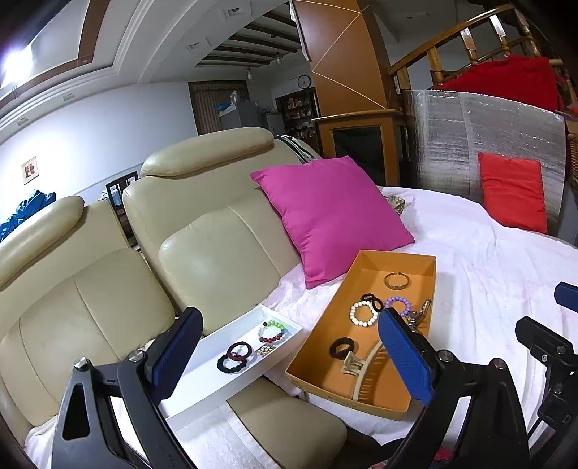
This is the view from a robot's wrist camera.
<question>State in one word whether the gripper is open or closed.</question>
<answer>Open</answer>
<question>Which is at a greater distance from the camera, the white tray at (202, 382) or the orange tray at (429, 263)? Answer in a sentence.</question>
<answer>Between the white tray at (202, 382) and the orange tray at (429, 263), the one lying at greater depth is the orange tray.</answer>
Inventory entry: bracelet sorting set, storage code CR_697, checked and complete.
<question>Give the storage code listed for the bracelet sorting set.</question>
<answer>The storage code is CR_697.</answer>
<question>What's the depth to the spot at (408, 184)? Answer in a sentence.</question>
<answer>The spot at (408, 184) appears at a camera distance of 111.0 cm.</answer>
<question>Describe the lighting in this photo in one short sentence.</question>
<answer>The room is brightly and evenly lit.</answer>
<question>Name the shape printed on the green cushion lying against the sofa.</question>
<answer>The cushion is pink and plain.</answer>
